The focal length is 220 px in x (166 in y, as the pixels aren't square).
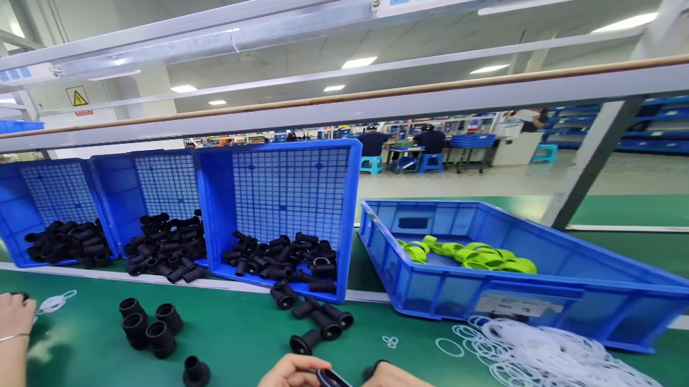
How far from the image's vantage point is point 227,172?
0.546 metres

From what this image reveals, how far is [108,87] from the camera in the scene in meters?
1.175

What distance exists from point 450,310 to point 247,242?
0.483 m

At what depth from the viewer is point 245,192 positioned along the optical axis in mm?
628

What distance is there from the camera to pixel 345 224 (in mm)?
494

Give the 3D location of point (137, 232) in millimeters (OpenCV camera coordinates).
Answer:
(-699, 191, 570)

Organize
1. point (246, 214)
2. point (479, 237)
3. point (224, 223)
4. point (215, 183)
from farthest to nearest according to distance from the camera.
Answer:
point (479, 237) > point (246, 214) > point (224, 223) > point (215, 183)

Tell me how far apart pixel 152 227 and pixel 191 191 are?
234mm

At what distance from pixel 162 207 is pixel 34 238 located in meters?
0.481

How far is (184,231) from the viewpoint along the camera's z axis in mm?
615

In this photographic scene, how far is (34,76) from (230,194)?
0.700m

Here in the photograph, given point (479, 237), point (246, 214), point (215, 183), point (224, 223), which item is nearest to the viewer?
point (215, 183)

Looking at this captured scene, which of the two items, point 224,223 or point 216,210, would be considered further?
point 224,223

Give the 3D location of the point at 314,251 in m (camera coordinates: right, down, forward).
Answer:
(-0.074, 0.213, 0.646)

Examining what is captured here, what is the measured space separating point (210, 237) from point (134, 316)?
275 millimetres

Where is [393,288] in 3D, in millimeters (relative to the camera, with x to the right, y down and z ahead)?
(102, 299, 627)

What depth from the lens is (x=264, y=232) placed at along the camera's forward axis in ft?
2.209

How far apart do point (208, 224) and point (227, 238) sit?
130 mm

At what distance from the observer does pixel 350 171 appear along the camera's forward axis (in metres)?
0.457

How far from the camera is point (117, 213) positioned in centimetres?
49.4

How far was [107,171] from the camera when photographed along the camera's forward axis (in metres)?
0.440

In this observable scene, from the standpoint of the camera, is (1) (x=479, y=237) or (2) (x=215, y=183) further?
(1) (x=479, y=237)
